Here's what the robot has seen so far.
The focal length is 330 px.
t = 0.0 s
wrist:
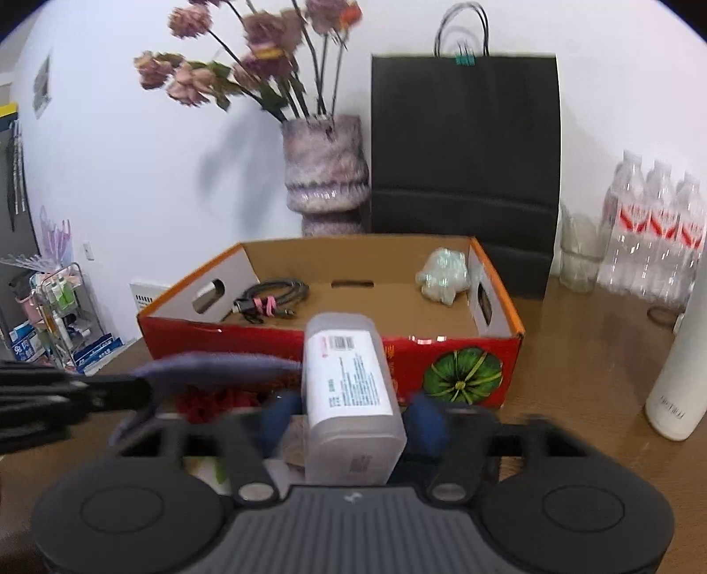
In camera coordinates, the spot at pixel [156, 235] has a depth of 84 cm.
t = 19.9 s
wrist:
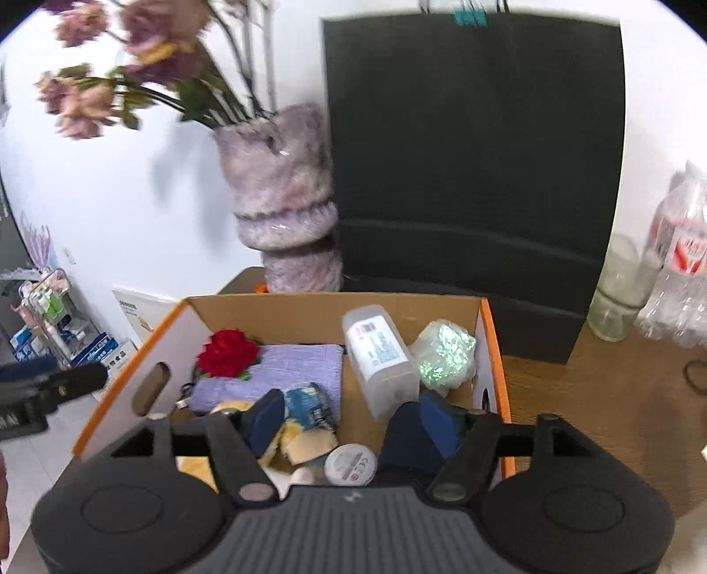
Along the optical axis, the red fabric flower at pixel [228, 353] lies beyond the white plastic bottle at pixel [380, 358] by 5 cm.
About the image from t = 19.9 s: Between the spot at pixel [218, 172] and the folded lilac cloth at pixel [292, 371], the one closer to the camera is the folded lilac cloth at pixel [292, 371].
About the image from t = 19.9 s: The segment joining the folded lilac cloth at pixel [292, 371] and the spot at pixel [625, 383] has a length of 35 cm.
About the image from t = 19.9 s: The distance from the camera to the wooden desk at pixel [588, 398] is 25 cm.
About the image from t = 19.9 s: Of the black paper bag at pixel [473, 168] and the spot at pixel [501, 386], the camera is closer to the spot at pixel [501, 386].
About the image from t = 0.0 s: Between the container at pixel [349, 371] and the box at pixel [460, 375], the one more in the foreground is the container.
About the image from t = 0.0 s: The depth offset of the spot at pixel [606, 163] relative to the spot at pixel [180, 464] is 29 cm.
